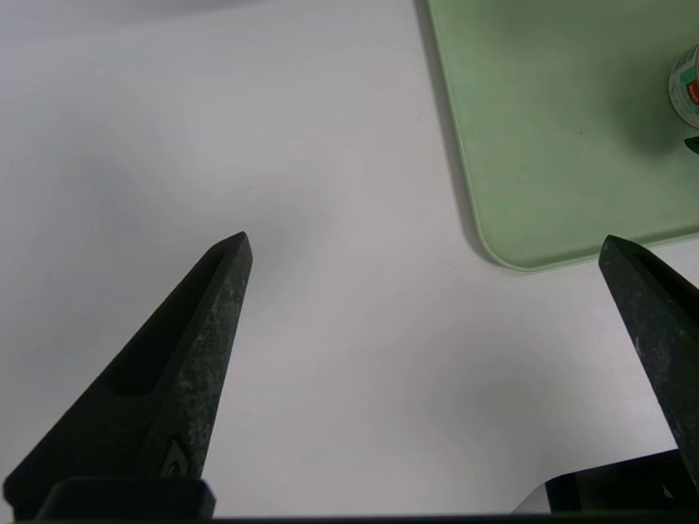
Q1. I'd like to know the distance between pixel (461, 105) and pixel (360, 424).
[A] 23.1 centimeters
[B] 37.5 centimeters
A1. [A] 23.1 centimeters

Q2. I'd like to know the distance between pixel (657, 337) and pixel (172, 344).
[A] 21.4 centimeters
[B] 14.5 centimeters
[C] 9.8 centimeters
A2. [C] 9.8 centimeters

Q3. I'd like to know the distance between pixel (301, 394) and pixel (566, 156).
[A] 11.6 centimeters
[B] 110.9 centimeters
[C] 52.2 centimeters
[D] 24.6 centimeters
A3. [D] 24.6 centimeters

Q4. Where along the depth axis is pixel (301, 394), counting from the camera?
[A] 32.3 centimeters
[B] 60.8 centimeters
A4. [A] 32.3 centimeters

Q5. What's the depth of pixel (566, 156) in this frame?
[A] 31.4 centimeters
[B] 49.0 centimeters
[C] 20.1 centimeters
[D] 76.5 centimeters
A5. [A] 31.4 centimeters

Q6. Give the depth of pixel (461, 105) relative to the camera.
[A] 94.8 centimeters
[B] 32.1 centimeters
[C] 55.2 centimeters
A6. [B] 32.1 centimeters

